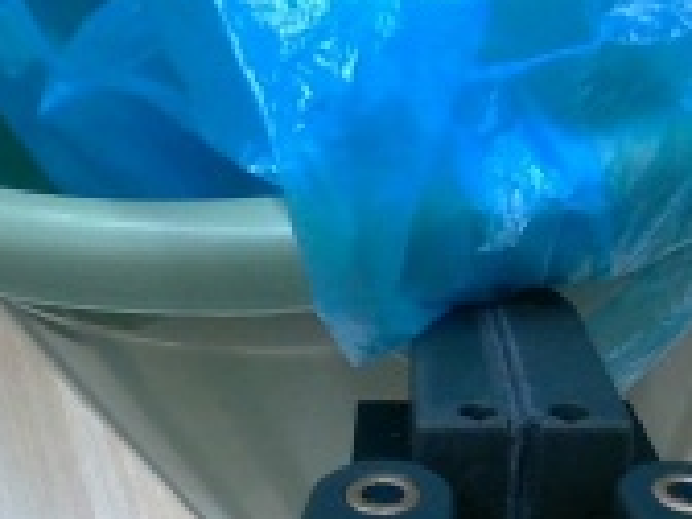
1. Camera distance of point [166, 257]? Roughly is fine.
~10 cm
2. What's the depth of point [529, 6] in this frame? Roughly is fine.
~10 cm
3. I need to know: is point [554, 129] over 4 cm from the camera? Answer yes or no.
Yes
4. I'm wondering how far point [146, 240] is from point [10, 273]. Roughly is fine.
~2 cm
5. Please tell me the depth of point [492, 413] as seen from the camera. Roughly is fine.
~8 cm
